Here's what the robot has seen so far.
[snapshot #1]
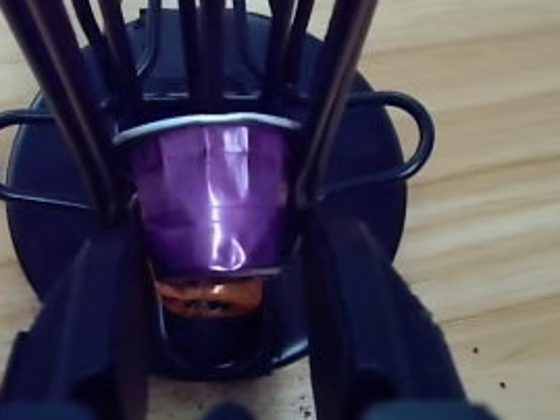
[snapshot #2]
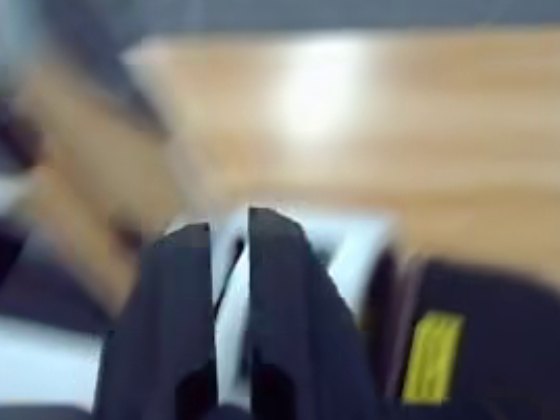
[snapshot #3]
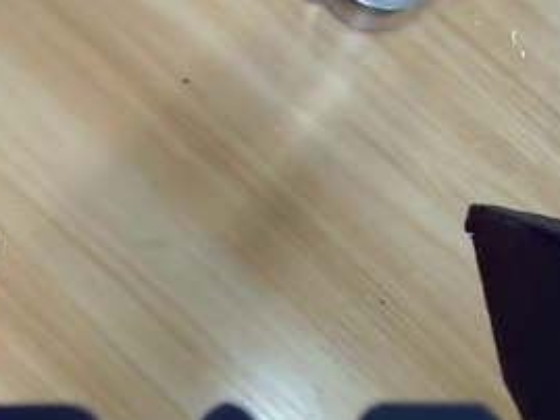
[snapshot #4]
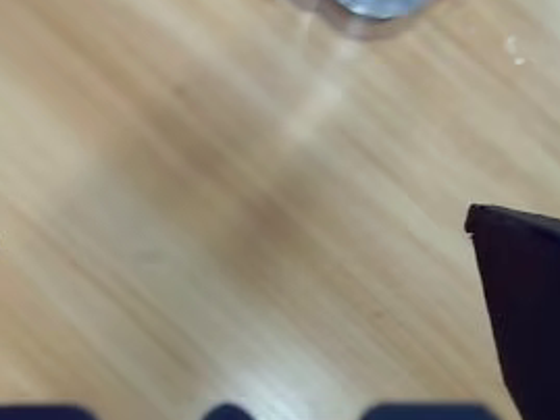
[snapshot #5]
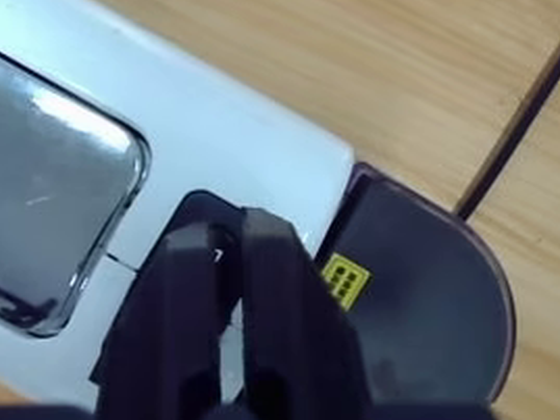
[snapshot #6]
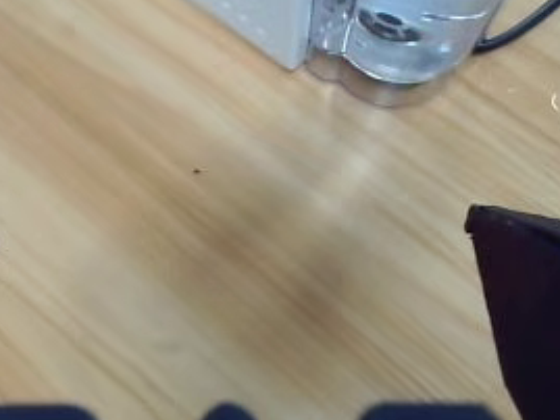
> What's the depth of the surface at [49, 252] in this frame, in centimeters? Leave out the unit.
30
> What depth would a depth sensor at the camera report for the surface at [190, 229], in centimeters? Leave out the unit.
31
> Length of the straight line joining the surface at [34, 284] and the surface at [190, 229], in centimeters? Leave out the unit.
8
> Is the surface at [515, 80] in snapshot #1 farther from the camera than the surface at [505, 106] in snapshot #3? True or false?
false
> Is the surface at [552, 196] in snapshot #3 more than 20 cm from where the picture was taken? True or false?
true
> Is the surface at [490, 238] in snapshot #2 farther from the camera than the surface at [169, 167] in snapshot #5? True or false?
true
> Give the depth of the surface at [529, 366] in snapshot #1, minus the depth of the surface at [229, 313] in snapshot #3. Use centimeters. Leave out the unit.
-15
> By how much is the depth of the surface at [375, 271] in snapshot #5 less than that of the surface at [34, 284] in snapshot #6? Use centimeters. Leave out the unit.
12
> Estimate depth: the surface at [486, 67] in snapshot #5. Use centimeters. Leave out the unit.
36
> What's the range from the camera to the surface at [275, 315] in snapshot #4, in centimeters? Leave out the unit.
32
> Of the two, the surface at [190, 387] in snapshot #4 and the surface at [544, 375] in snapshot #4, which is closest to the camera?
surface at [544, 375] in snapshot #4
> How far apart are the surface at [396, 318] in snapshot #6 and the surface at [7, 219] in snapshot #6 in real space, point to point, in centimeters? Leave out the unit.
20
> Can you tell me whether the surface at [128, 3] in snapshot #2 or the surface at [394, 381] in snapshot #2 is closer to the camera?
surface at [394, 381] in snapshot #2
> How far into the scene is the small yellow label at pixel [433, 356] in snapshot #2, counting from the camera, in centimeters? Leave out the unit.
21
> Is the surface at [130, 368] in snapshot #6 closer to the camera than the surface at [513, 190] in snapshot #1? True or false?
false
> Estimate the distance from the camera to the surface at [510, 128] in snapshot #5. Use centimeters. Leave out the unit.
36
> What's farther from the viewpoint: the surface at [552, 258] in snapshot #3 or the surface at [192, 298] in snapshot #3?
surface at [192, 298] in snapshot #3
